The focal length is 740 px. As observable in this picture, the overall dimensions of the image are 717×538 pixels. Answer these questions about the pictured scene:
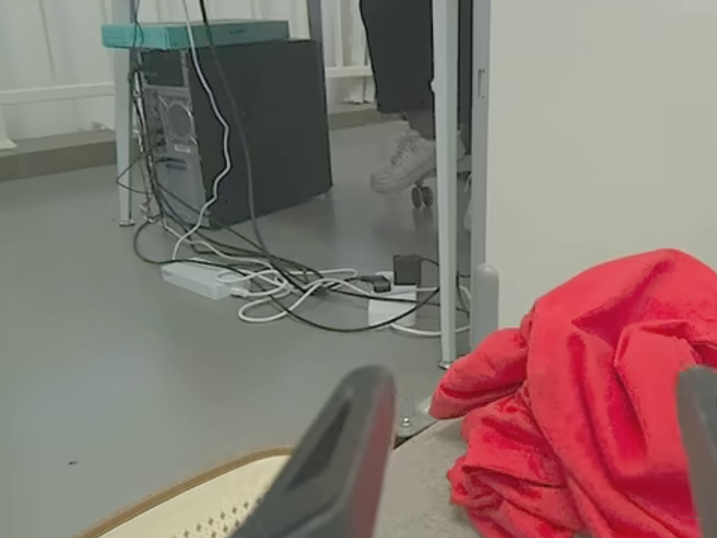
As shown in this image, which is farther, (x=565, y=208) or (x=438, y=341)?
(x=438, y=341)

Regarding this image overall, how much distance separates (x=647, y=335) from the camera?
0.318 meters

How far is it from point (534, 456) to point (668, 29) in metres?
0.633

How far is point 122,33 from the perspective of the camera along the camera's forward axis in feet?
6.086

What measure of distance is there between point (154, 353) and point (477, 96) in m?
0.818

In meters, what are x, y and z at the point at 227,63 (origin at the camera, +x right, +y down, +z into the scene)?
(-0.298, -0.489, 1.960)

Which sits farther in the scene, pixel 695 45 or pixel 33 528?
pixel 33 528

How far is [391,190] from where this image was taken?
225.5 centimetres

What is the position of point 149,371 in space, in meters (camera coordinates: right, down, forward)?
(-0.361, 0.189, 1.434)

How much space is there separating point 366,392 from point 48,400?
1387 millimetres

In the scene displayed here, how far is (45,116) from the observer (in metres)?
2.853

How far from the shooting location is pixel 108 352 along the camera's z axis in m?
1.525

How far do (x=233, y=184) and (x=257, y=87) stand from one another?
0.253 metres

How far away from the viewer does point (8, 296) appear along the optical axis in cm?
184.0

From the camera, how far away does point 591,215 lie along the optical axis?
906mm

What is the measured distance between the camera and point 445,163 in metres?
1.205

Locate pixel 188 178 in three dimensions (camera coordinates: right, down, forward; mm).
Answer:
(-405, -219, 2026)

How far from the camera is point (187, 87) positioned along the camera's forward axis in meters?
1.934

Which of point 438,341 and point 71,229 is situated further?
point 71,229

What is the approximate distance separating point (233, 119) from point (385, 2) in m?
0.480

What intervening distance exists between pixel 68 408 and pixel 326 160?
45.06 inches

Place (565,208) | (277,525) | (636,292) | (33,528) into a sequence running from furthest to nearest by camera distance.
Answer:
(33,528) → (565,208) → (636,292) → (277,525)

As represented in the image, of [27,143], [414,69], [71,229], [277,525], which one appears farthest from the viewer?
[27,143]
